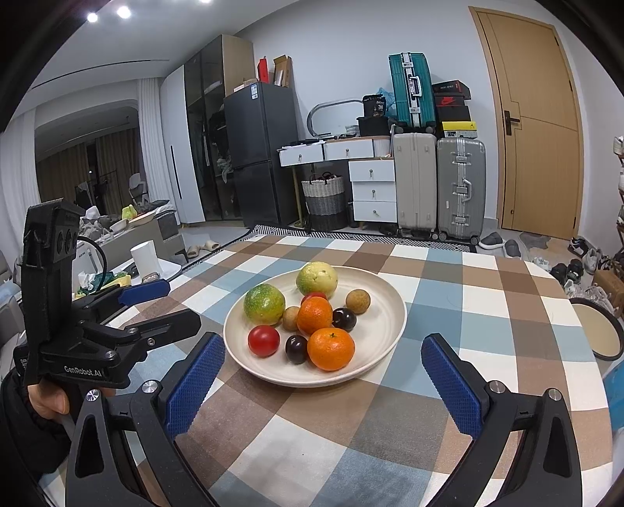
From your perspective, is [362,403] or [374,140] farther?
[374,140]

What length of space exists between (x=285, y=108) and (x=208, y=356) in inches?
127.16

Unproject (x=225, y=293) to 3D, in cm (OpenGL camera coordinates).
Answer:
(-16.5, -4.0, -37.7)

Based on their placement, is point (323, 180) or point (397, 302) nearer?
point (397, 302)

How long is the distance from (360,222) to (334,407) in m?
2.569

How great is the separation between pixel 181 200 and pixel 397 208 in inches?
141.81

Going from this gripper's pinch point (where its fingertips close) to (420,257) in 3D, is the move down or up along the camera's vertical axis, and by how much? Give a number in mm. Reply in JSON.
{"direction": "up", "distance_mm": 57}

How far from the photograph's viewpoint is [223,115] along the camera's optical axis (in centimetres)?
264.7

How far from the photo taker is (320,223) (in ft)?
8.401

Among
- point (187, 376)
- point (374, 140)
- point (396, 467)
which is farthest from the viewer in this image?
point (374, 140)

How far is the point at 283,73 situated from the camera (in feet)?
8.044

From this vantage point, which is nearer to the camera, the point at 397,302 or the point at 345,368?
the point at 345,368

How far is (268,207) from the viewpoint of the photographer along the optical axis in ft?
9.049

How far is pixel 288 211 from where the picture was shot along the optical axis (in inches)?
111.48

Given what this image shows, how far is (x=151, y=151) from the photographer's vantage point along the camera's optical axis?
118.54 inches

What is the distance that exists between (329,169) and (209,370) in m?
2.777

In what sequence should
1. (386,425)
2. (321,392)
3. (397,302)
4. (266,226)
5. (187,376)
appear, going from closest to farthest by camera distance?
(187,376), (386,425), (321,392), (397,302), (266,226)

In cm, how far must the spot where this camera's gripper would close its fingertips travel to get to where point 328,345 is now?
7.9

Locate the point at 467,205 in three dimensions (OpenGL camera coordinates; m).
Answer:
(1.354, 0.600, -1.899)

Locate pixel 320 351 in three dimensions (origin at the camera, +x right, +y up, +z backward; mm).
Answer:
(-3, -72, -202)

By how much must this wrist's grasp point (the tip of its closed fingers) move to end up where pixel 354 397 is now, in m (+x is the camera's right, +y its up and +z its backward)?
(0.026, -0.075, -0.056)

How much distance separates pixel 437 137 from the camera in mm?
2098

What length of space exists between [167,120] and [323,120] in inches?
113.95

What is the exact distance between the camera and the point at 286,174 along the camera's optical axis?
8.778 feet

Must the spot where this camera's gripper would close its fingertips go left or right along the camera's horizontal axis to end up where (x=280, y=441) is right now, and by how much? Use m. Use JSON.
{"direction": "left", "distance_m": 0.035}

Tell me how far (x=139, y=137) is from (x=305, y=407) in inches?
191.33

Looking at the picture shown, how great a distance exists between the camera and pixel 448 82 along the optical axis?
173.0cm
